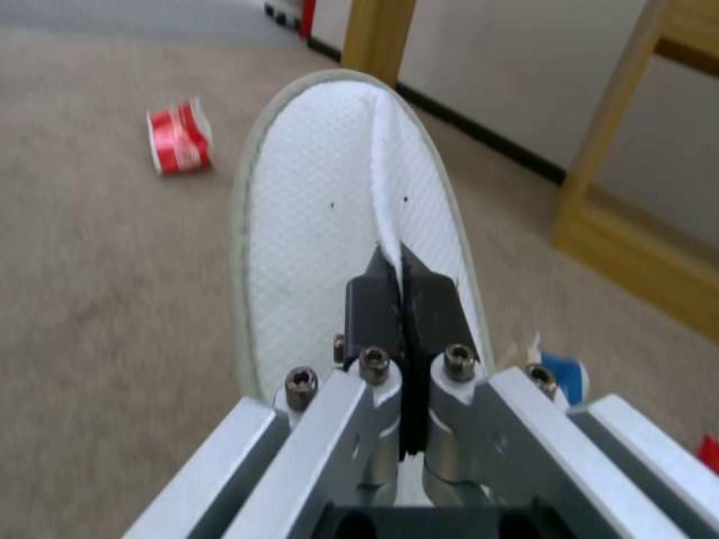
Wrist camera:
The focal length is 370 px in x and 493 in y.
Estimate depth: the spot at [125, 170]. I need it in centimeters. About 56.9 cm
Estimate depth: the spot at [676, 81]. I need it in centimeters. About 118.8 cm
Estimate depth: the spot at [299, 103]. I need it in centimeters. About 16.2 cm
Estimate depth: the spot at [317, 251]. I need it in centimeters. About 14.2 cm
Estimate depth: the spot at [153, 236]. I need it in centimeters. About 48.2 cm
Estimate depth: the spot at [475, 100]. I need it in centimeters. About 150.0 cm
